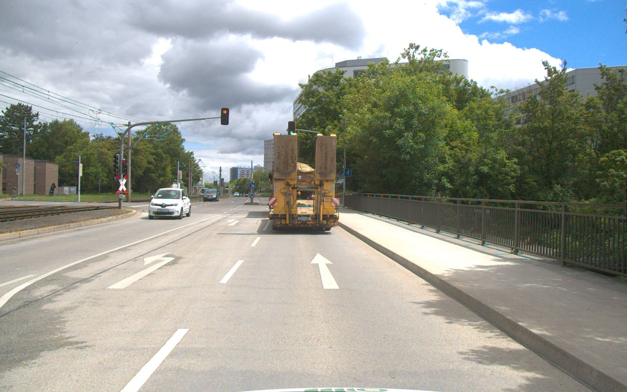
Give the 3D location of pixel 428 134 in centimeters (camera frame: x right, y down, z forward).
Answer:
(741, -373, 3547)

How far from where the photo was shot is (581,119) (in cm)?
3714

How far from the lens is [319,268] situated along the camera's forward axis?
10.7 meters

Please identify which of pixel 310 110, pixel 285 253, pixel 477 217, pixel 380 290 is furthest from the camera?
pixel 310 110

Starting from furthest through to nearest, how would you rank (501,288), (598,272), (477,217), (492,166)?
(492,166)
(477,217)
(598,272)
(501,288)

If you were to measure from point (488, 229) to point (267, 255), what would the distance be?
19.8 ft

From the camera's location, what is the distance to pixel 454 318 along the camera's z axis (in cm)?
662

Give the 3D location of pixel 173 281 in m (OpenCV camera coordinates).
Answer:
(-2.50, 1.46, 9.07)

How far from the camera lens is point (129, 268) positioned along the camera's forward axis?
411 inches

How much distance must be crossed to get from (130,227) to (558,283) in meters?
17.4

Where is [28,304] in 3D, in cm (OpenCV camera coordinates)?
(-392, 144, 712)

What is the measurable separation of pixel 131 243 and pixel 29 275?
569 cm

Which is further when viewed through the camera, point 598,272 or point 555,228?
point 555,228

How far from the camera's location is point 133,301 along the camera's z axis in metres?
7.37

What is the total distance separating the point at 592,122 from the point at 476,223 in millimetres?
29576

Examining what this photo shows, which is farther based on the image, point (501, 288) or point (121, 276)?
point (121, 276)

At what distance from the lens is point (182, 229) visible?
68.4 ft

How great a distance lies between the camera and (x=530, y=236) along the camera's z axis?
11.8 metres

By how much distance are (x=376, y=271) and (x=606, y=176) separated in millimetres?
24713

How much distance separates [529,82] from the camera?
39763 mm

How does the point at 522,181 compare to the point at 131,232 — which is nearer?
the point at 131,232

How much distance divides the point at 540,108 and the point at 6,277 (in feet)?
130

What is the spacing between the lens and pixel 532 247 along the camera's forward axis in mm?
11721
